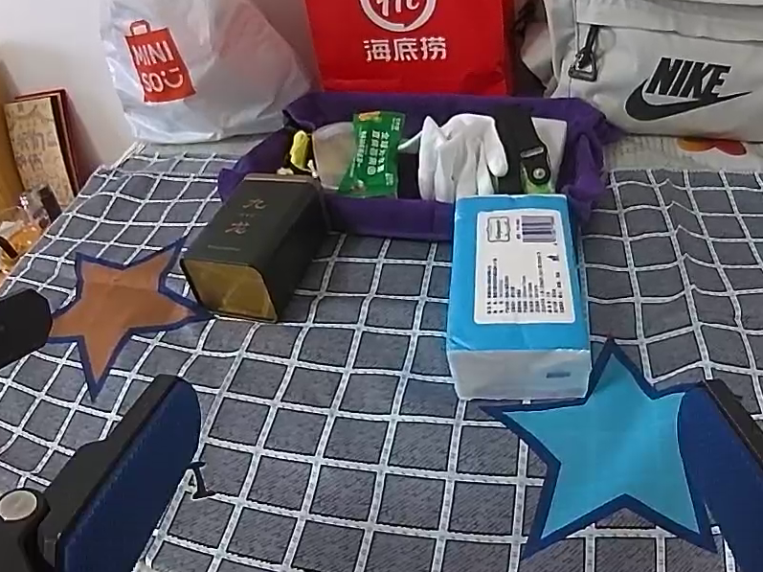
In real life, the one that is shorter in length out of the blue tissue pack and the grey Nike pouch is the blue tissue pack.
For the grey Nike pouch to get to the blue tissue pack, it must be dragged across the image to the left.
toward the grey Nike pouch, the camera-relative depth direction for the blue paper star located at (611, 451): farther
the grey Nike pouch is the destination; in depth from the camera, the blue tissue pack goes farther
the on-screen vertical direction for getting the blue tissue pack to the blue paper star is down
